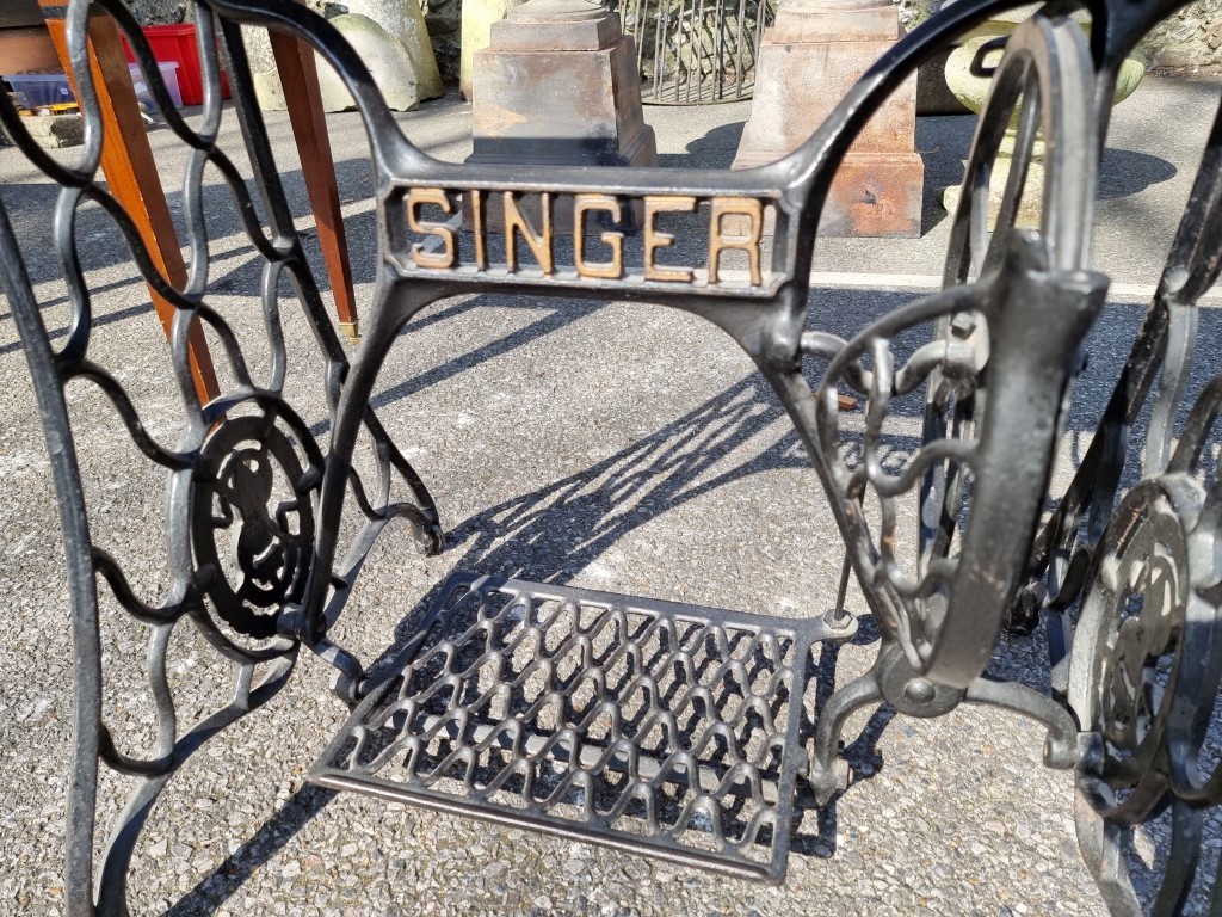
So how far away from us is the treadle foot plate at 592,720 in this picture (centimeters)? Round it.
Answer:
roughly 81 cm
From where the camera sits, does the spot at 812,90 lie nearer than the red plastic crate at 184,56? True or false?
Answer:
true
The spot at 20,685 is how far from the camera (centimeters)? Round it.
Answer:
roughly 88 cm
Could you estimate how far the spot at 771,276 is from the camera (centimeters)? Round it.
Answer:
roughly 69 cm
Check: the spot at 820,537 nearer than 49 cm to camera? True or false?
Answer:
false
